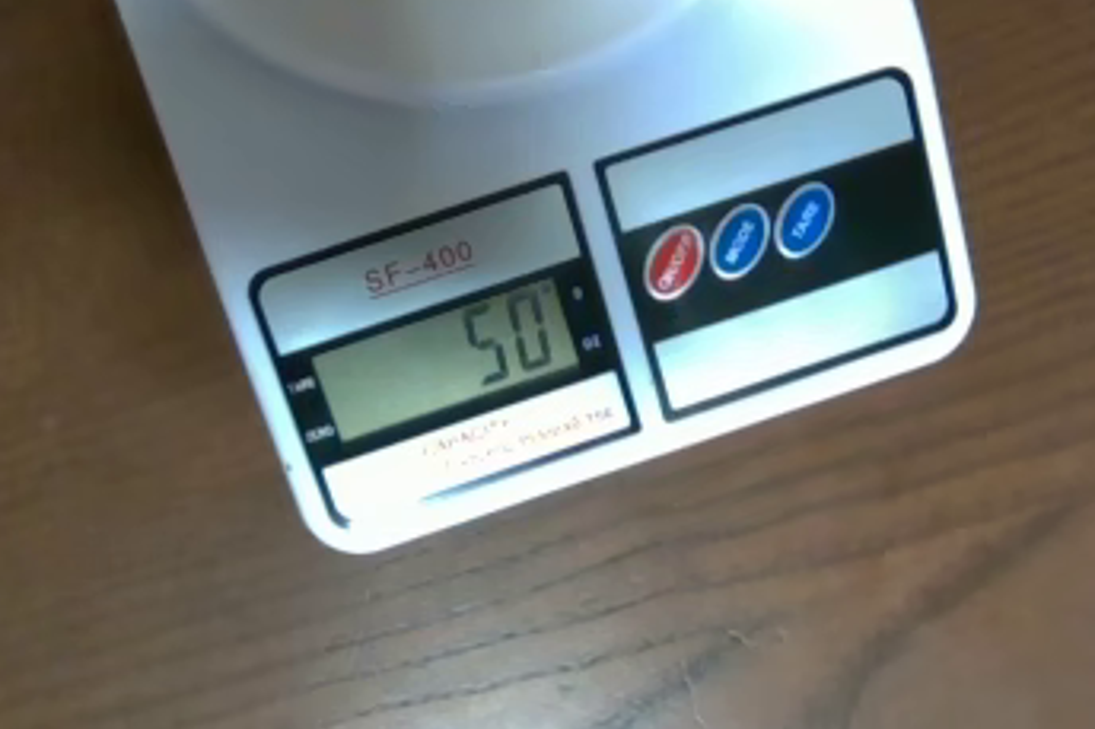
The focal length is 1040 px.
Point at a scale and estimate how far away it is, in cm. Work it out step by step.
Location: (565, 167)
Endpoints: (205, 245), (911, 6)
Apparent size = √((911 − 205)² + (245 − 6)²) = 745 px
Actual size ≈ 14.9 cm
Depth = focal length × actual size ÷ apparent size = 1040 × 14.9 ÷ 745 = 20.8 cm
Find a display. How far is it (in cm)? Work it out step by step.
Location: (488, 348)
Endpoints: (326, 397), (566, 325)
Apparent size = √((566 − 326)² + (397 − 325)²) = 251 px
Actual size ≈ 5.1 cm
Depth = focal length × actual size ÷ apparent size = 1040 × 5.1 ÷ 251 = 21.1 cm
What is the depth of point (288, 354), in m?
0.207
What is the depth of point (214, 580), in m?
0.229
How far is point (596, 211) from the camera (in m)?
0.208
